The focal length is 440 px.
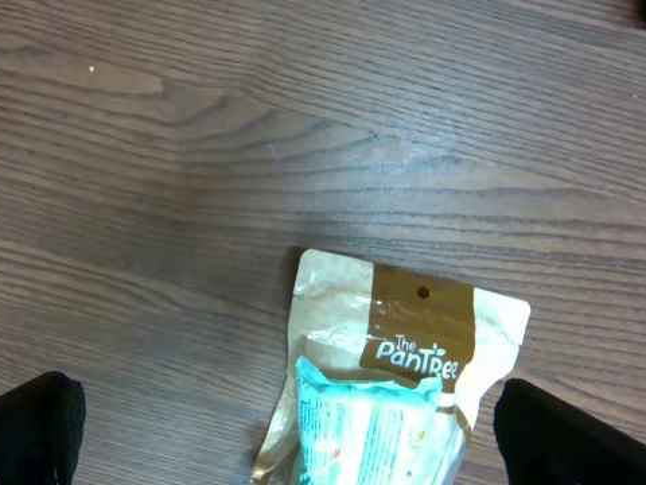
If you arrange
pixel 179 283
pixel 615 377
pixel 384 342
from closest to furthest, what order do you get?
pixel 384 342, pixel 179 283, pixel 615 377

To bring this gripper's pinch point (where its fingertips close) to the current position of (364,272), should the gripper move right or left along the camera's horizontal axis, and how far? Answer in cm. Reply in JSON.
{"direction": "right", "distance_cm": 3.3}

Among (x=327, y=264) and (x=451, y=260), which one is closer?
(x=327, y=264)

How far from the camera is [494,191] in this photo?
0.914 feet

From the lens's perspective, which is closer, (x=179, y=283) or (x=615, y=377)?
(x=179, y=283)

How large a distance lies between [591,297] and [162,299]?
0.274 metres

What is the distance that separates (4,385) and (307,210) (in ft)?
0.772

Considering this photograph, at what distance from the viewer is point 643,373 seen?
30.3cm

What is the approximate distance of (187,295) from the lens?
274 mm

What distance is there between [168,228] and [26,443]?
20.2 cm

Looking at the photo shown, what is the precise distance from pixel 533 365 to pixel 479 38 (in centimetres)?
20.8

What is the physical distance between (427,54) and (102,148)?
0.667 feet

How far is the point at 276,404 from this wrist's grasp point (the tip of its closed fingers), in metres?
0.209

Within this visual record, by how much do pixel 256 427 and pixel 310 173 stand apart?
172 mm

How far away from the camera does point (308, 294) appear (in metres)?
0.246

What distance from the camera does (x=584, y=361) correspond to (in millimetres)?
299

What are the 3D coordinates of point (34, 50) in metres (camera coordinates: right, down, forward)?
(-0.173, -0.115, 0.246)

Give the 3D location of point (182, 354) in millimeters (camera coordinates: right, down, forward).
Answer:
(-92, 74, 280)

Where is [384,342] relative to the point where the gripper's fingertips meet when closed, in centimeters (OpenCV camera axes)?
(4.3, 2.2, 15.1)

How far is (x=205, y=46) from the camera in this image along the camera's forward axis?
25.4cm

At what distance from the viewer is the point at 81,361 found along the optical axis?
0.905ft

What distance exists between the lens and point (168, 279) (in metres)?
0.272

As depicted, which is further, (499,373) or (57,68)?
(499,373)

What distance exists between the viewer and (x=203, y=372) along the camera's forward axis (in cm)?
28.2

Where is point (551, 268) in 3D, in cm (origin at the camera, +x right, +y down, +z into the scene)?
(14.3, 1.7, 28.8)

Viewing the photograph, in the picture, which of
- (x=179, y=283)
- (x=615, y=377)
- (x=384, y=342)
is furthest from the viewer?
(x=615, y=377)

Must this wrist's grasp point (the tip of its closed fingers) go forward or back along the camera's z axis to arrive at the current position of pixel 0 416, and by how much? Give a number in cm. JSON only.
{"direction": "back", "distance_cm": 2.7}
